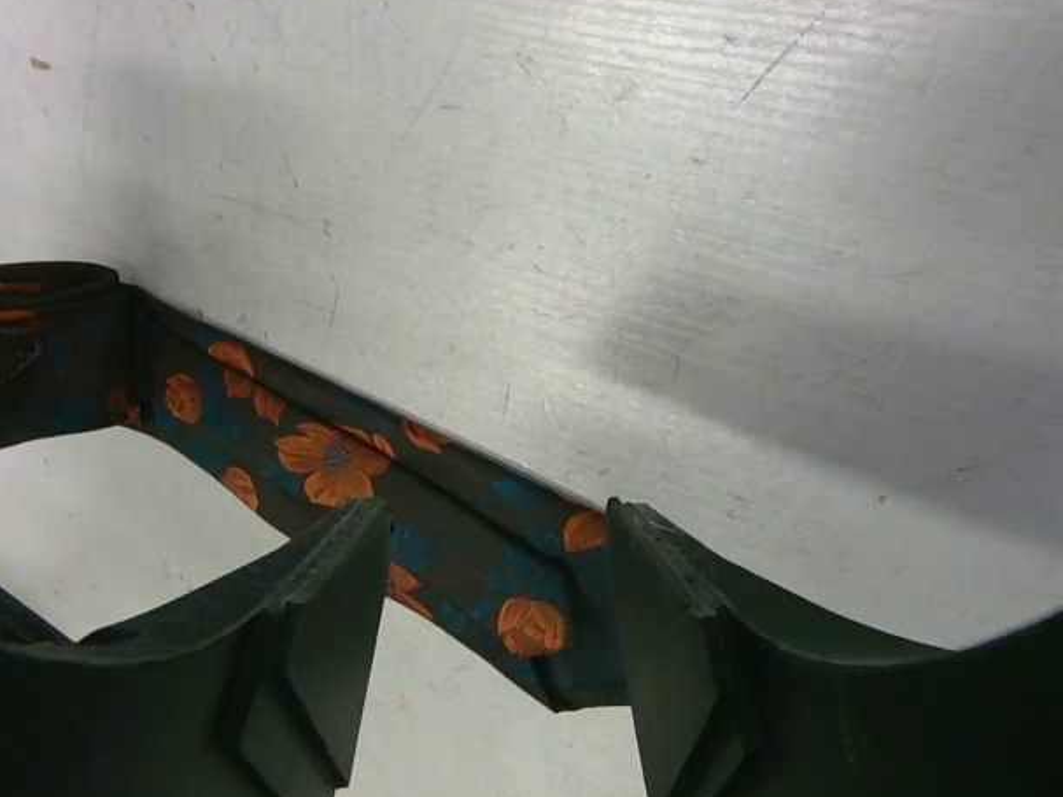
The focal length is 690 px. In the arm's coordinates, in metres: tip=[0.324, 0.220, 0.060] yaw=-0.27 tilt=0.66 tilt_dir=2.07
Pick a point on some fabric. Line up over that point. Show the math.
Fabric: pixel (56, 349)
Spot straight below the gripper: (581, 392)
Error right in the image ~ -0.193 m
Error up in the image ~ -0.010 m, ignoring height (the point only appears above the landing spot because of the viewpoint)
Image right, in the arm's axes = (cos(yaw), sin(yaw)) = (cos(-0.27), sin(-0.27)) = (0.964, -0.267)
Image up, in the arm's axes = (-sin(yaw), cos(yaw)) = (0.267, 0.964)
Move = error right * image right + error up * image up = -0.193 * (0.964, -0.267) + (-0.010) * (0.267, 0.964) = (-0.189, 0.042) m
Target = tip + move = (0.324, 0.220) + (-0.189, 0.042) = (0.135, 0.262) m
Distance to move = sqrt((-0.189)**2 + 0.042**2) = 0.194 m
Lined up already (within 0.02 m)? 0.194 >= 0.02, so no
